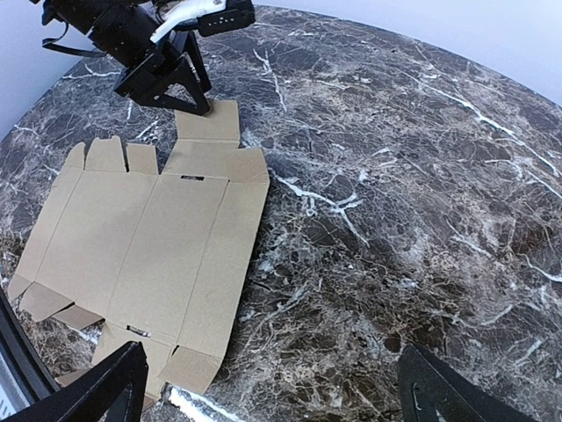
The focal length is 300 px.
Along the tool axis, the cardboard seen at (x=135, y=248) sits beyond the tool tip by 7 inches.
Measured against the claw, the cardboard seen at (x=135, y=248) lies left.
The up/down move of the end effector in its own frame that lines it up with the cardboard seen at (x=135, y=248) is 3 inches down.
